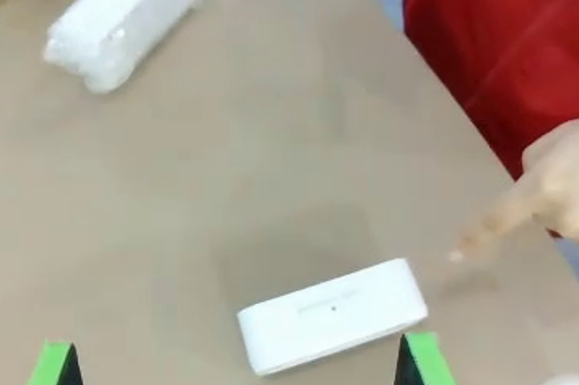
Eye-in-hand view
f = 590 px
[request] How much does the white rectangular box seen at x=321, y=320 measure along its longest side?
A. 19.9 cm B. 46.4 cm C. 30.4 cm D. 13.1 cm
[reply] D
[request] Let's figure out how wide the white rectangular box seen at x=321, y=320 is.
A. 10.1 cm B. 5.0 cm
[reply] B
